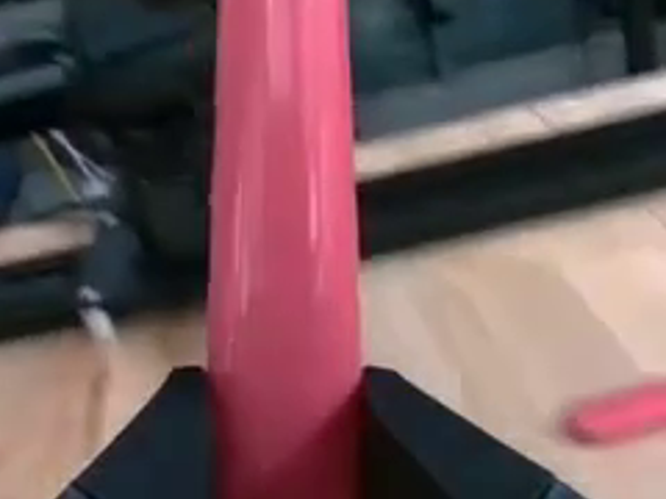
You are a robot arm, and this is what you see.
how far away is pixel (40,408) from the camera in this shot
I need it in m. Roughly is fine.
0.42 meters or so.
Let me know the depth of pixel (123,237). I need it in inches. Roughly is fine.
21 inches.
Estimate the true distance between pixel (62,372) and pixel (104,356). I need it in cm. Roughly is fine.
Somewhere around 2 centimeters.
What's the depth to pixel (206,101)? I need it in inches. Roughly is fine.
Depth: 18 inches.
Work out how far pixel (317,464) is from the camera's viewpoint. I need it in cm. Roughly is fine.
Roughly 10 centimeters.
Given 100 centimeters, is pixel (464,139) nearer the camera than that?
yes
